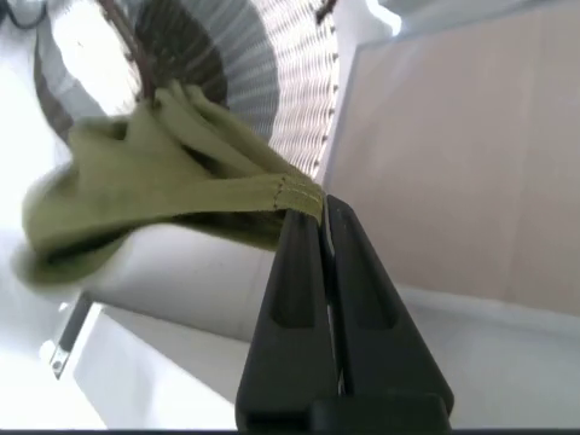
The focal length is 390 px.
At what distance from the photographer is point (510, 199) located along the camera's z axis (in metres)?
0.882

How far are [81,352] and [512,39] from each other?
4.006 feet

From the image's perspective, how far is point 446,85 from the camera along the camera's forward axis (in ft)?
3.560

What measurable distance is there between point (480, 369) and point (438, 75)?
779mm

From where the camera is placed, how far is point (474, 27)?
1.103 m

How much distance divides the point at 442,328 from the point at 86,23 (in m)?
0.892

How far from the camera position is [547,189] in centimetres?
84.3

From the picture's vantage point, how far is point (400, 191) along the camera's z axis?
1.060m

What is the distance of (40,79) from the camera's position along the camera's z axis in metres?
0.714

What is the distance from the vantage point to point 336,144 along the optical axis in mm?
1250

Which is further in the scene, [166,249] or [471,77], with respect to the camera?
[471,77]

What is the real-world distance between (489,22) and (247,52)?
0.753m

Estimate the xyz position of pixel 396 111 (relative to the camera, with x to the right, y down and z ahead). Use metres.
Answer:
(0.313, -0.311, 1.155)

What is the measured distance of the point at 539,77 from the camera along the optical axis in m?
0.930

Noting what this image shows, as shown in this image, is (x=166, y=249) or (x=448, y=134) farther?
(x=448, y=134)

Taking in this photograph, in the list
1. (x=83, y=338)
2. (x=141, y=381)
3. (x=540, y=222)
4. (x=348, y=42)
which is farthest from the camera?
(x=348, y=42)

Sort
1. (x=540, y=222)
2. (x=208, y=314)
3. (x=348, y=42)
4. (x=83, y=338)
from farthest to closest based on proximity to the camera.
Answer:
(x=348, y=42) → (x=208, y=314) → (x=540, y=222) → (x=83, y=338)

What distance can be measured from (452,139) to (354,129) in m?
0.310

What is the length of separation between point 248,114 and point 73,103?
0.993 feet

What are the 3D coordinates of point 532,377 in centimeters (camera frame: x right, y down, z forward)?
(48.0, 31.8, 77.4)

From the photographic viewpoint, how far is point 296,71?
65.2 centimetres

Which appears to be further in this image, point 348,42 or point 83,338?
point 348,42

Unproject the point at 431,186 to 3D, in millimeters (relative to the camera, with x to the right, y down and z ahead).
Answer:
(363, -79, 1008)
